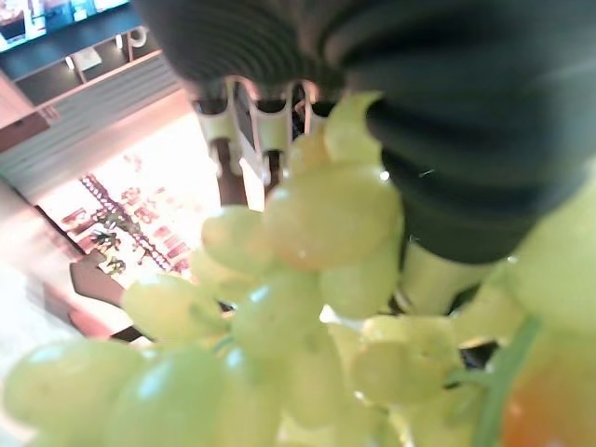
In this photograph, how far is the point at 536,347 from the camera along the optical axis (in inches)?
2.56

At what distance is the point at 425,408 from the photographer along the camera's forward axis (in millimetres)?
81

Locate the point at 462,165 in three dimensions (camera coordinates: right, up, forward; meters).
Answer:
(0.027, 0.013, 0.049)

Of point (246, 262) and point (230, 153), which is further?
point (230, 153)

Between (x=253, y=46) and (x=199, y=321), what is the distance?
0.073 meters

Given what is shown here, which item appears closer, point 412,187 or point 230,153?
point 412,187

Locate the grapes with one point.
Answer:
(308, 270)

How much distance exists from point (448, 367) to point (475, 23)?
0.081 metres

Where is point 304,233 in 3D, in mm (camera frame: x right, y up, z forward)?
(0, 1, 68)

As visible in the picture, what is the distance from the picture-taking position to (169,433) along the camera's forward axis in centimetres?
6.4

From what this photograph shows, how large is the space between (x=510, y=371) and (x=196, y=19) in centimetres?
10.7

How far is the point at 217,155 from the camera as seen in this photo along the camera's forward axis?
117 mm

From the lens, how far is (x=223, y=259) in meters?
0.080

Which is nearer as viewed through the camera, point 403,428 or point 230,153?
point 403,428

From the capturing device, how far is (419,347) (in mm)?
87

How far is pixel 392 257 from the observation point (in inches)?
2.79

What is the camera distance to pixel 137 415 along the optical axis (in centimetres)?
6.4

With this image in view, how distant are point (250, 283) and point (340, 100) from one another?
0.190 feet
